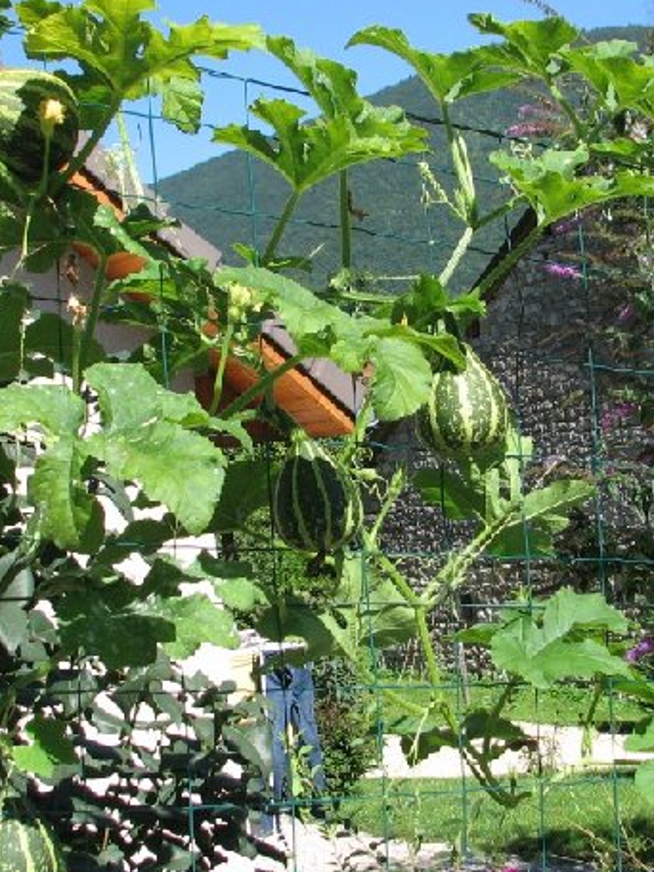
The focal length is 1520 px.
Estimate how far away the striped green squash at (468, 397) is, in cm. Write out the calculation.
Edges: (468, 348), (468, 458)
True size ≈ 17.1 cm
Size in pixels = 458 - 348 = 110 px
Depth = focal length · true size / size in pixels = 1520 · 17.1 / 110 = 236.3 cm
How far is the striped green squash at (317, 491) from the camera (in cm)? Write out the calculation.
Edges: (315, 443), (315, 555)
True size ≈ 16.0 cm
Size in pixels = 555 - 443 = 112 px
Depth = focal length · true size / size in pixels = 1520 · 16.0 / 112 = 217.1 cm
